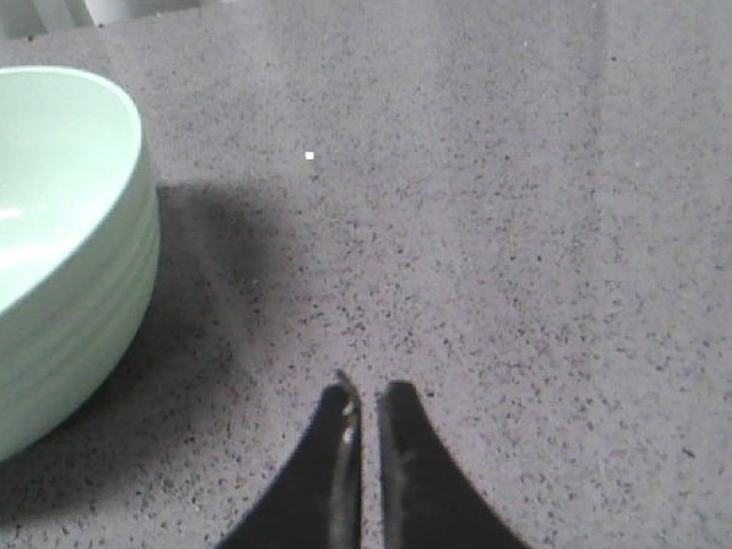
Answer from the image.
* **camera-to-spot at <587, 348> distance:** 28.0 centimetres
* **camera-to-spot at <287, 416> distance:** 28.1 centimetres
* **camera-to-spot at <360, 39> distance:** 50.8 centimetres
* **camera-to-spot at <648, 29> distance:** 44.7 centimetres
